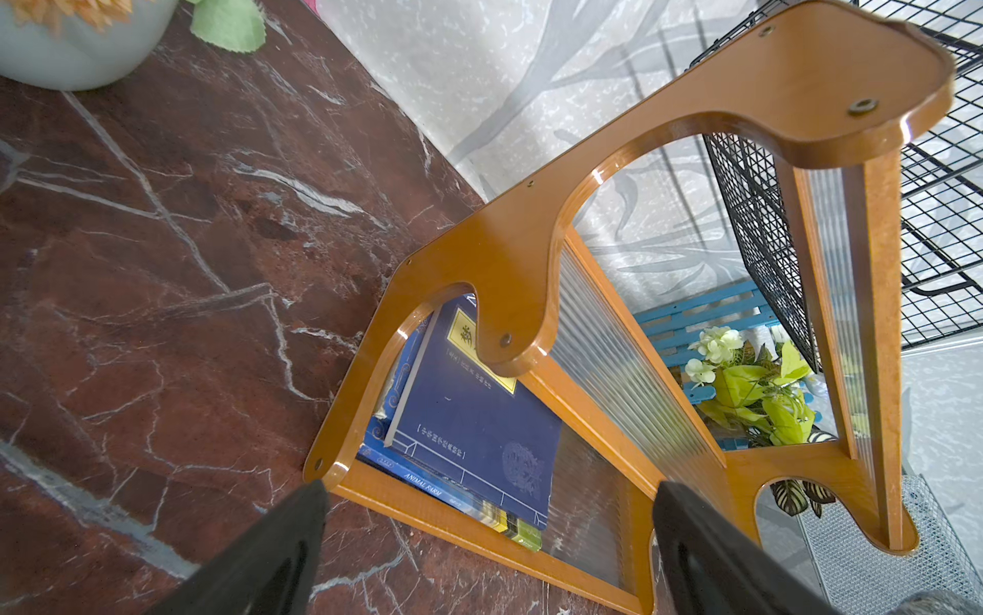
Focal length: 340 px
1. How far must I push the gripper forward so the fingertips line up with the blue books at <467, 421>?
Approx. 0.142 meters
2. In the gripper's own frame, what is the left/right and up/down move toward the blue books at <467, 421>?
Left by 0.017 meters; down by 0.111 meters
